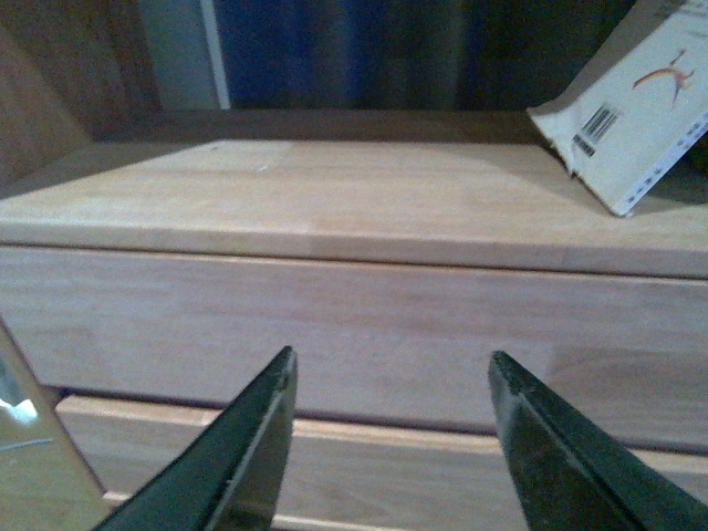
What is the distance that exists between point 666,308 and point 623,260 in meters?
0.04

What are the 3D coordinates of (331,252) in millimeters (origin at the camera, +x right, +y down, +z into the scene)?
(-12, -11, 248)

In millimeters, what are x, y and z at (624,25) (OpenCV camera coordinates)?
(192, -174, 309)

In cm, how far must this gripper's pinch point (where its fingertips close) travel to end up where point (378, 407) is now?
22.3

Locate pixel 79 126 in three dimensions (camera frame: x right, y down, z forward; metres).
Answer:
(-0.246, -0.130, 0.392)

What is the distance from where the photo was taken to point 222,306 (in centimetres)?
27.8

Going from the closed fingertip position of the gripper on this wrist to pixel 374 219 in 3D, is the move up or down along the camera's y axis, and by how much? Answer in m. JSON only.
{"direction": "up", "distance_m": 0.052}

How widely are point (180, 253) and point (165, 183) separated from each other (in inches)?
3.24

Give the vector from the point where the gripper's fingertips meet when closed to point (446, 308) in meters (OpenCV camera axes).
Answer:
(0.045, 0.000, 0.155)

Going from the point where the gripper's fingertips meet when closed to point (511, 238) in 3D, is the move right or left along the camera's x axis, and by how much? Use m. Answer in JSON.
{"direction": "right", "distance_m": 0.076}

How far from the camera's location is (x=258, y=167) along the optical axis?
343mm

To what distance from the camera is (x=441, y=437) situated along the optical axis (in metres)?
0.33

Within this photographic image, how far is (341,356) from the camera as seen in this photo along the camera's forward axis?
0.947ft

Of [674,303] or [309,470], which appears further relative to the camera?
[309,470]

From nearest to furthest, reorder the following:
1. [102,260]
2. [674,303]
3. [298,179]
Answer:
1. [674,303]
2. [102,260]
3. [298,179]

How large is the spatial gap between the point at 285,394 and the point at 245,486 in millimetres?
21

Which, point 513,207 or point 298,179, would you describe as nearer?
point 513,207

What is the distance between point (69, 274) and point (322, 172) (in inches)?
7.21

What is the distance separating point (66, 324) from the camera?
306 millimetres

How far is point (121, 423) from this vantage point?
359 mm

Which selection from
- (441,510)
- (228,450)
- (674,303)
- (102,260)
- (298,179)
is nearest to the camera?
(228,450)

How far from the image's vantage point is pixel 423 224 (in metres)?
0.25

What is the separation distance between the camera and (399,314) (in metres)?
0.26

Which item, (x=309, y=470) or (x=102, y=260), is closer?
(x=102, y=260)

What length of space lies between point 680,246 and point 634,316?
1.74 inches

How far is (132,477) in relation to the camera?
1.330 feet

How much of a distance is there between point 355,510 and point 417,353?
0.19m
